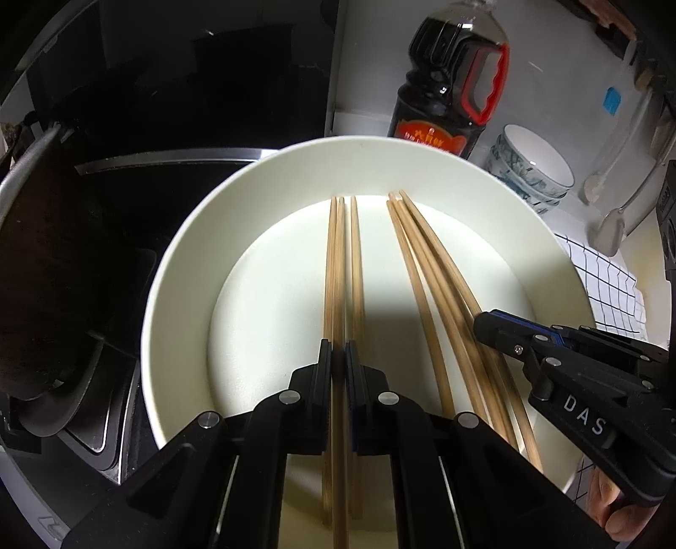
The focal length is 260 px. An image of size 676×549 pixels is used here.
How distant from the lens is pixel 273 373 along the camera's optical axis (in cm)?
14.4

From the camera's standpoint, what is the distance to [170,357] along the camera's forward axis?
0.103m

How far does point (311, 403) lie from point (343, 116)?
34.2 centimetres

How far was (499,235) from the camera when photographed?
0.668 feet

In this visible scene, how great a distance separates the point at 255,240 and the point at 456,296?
0.155 meters

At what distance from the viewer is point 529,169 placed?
20.8 centimetres

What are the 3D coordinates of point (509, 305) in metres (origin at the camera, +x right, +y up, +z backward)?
(0.147, -0.020, -0.187)

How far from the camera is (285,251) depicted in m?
0.186

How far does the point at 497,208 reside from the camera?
0.192 m

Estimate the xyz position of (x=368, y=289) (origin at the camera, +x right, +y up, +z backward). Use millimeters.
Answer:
(21, -5, -178)

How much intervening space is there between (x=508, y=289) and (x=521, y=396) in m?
0.096

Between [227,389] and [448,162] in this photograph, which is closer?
[227,389]

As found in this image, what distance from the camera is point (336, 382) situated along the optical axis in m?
0.125

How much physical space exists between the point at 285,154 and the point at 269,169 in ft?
0.050

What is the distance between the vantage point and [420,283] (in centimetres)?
18.3

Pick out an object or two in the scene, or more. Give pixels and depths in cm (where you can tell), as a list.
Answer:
- dark soy sauce bottle [448,80]: 16.4 cm
- large cream bowl [178,270]: 11.7 cm
- dark pan [38,261]

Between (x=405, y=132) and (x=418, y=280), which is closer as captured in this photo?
(x=418, y=280)

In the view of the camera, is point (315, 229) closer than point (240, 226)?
No
